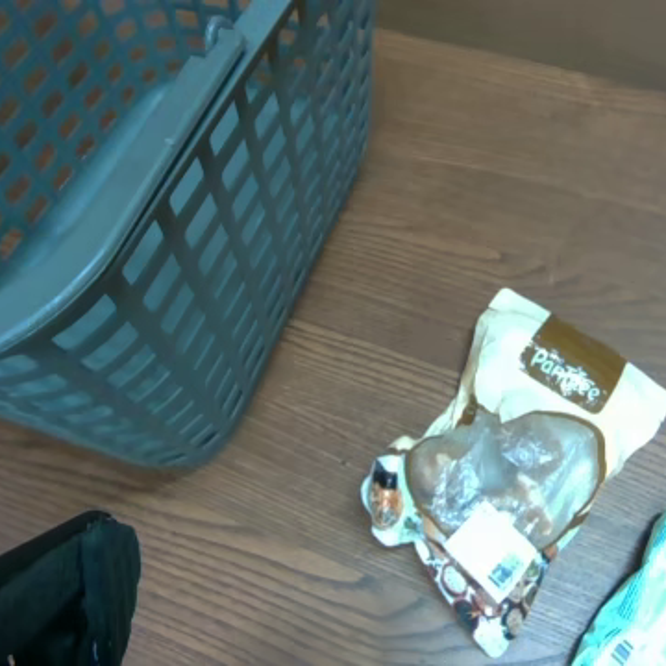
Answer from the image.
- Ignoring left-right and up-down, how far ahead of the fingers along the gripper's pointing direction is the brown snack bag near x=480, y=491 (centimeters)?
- About 23.5 centimetres, forward only.
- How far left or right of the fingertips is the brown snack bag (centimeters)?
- For the brown snack bag: 4.2 centimetres right.
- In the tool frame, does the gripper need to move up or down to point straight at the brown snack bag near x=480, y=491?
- Move the gripper down.
